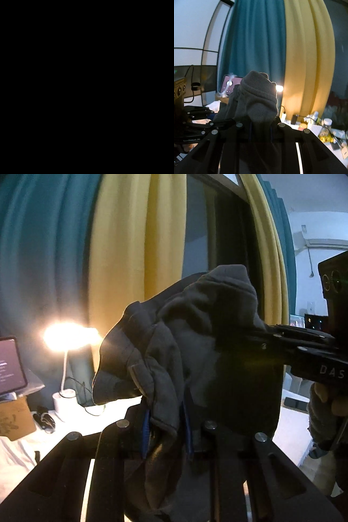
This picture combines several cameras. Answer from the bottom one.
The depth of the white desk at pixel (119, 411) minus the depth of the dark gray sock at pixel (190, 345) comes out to 39.6 centimeters.
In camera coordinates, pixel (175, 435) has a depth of 8.6 centimeters.
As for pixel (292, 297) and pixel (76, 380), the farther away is pixel (292, 297).
